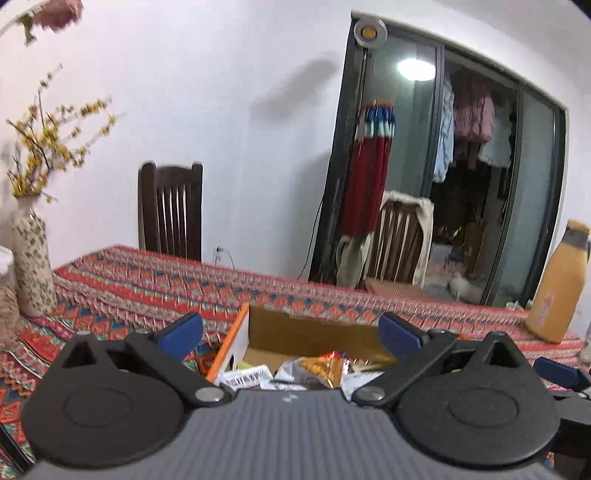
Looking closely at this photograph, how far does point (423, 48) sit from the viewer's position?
163.3 cm

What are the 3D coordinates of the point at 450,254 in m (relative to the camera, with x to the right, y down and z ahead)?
(2.279, 0.115, 3.493)

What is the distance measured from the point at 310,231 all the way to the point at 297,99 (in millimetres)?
950

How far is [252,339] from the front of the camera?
0.383 meters

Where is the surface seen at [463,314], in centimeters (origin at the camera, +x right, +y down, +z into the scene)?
(43.5, 17.1, 58.9)

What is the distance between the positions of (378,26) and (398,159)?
1022mm

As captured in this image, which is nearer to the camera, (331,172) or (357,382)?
(357,382)

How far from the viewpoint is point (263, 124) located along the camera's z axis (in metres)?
1.767

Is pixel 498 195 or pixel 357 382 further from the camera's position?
pixel 498 195

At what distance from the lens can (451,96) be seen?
2084mm

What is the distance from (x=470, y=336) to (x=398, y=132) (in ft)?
5.901

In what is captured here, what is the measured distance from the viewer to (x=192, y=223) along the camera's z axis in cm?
111.6

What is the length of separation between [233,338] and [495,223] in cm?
390.9

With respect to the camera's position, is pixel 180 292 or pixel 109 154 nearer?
pixel 180 292

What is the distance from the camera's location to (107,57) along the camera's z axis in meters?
0.427

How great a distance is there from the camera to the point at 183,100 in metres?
0.866

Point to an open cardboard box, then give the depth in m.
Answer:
(296, 326), 0.372 m

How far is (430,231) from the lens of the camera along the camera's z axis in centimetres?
157.7
